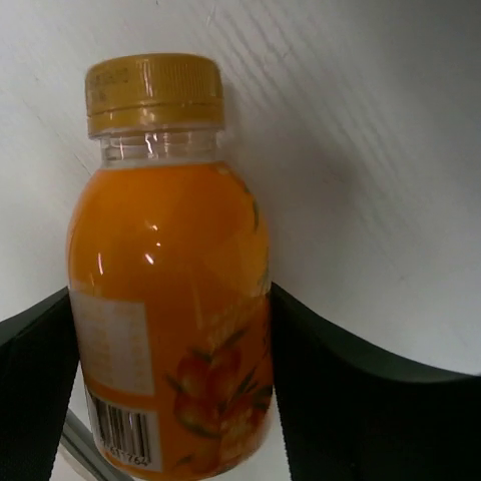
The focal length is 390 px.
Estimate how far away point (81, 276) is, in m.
0.101
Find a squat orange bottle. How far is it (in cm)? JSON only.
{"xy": [168, 237], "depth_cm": 9.4}
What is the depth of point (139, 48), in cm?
13.6
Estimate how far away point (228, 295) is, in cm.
9.9
